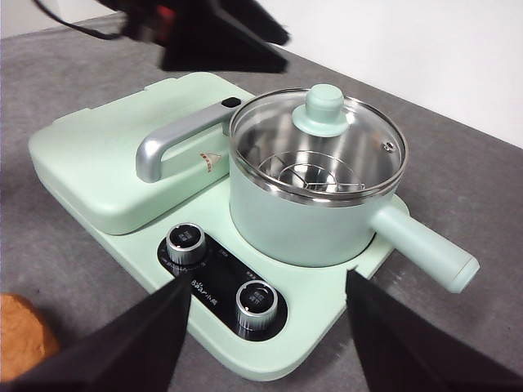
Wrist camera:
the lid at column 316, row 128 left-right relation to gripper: right
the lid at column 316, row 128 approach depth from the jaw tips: 19.8 cm
